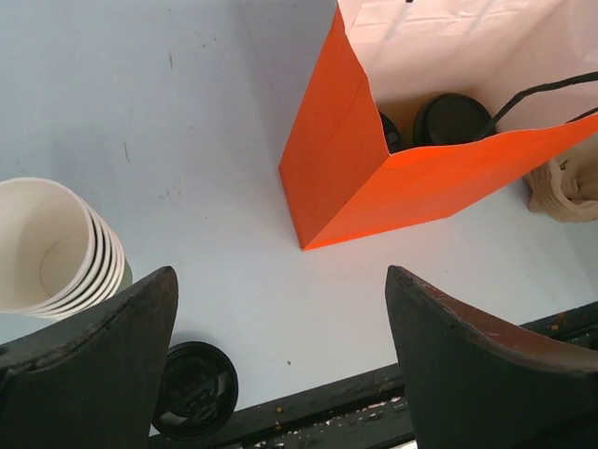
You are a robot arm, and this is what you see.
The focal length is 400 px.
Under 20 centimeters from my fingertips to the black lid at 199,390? no
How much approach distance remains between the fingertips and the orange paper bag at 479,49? 27.3 centimeters
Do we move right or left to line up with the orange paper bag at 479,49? right
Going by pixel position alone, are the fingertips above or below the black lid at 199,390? above
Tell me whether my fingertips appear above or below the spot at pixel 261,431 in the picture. above
